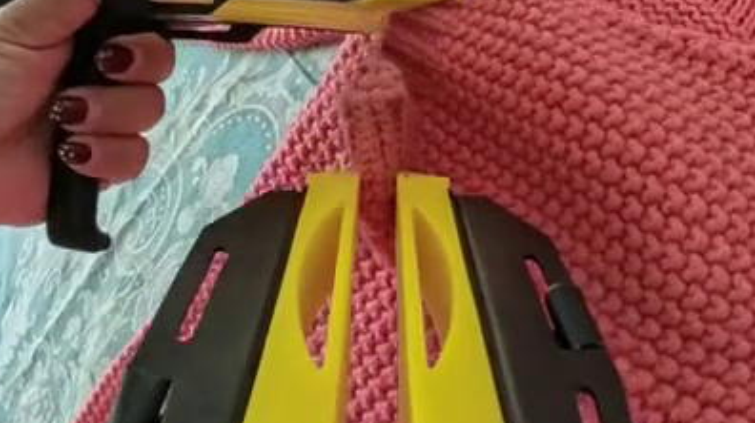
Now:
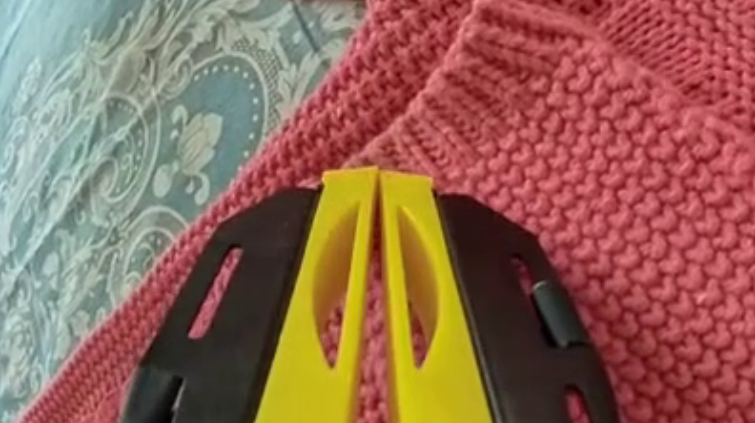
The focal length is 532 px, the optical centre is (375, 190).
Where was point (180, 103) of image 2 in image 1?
[199, 156]
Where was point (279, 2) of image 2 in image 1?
[282, 60]
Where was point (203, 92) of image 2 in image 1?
[220, 141]
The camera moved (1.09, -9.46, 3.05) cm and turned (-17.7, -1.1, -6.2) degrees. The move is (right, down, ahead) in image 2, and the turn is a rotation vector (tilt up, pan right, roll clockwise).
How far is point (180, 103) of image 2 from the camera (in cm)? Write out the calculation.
Match in image 1: (199, 156)
Lens distortion: too large to triangulate
Estimated depth: about 31.0 cm
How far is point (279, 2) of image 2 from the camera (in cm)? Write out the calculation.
Match in image 1: (282, 60)
Lens distortion: small
Corrected for the turn = (282, 60) rotated by (17.7, 1.1, 6.2) degrees = (307, -145)
Disparity in y = -145 - 2 = -147 px
Pixels from centre = -145 - 190 = -335 px
Depth = (focal length * move down - pixels from centre * move ahead) / disparity = (532 * (-9.46) - (-335) * 3.05) / (-147) = (-5032.72 - (-1021.75)) / (-147) = -4010.97 / (-147) = 27.3 cm
